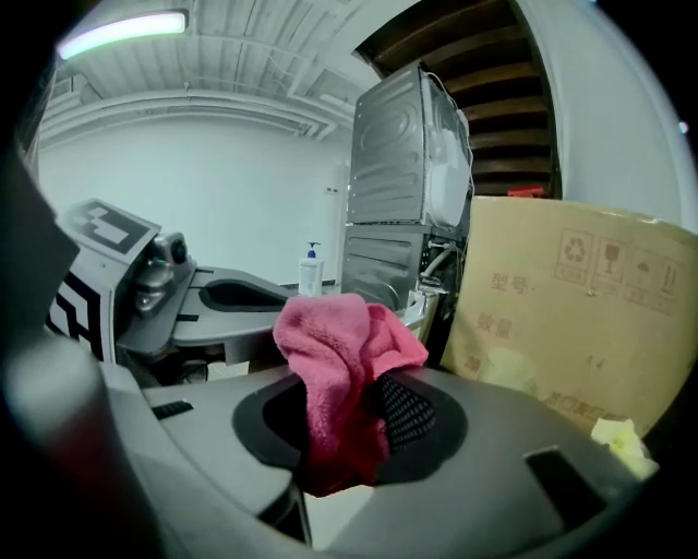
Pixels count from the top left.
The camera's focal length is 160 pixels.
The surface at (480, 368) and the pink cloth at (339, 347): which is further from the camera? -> The surface at (480, 368)
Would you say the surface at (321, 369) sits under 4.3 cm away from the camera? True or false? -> False
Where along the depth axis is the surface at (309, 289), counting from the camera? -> ~58.1 cm
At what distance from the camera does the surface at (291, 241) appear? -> ~213.8 cm
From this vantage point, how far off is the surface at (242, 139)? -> ~145.6 cm
